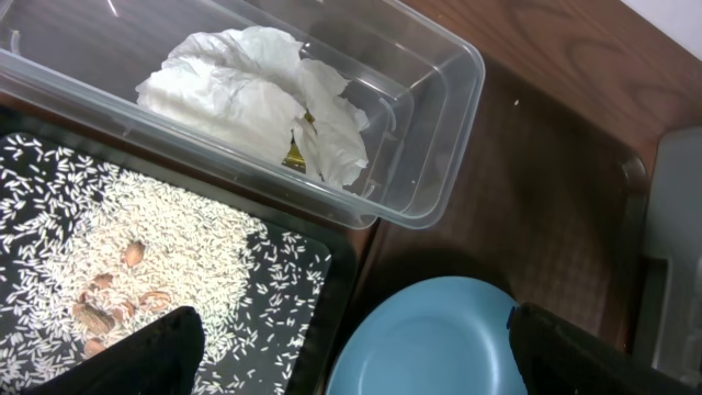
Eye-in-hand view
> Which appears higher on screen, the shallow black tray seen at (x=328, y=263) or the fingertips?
The shallow black tray seen at (x=328, y=263) is higher in the shot.
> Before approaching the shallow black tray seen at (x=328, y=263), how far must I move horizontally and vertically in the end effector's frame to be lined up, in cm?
Shift 2 cm left and 11 cm down.
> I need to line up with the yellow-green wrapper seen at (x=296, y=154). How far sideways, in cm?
Something like 4 cm left.
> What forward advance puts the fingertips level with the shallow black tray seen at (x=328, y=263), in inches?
7 in along the approach axis.
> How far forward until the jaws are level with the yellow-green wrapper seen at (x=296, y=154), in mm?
About 165 mm.
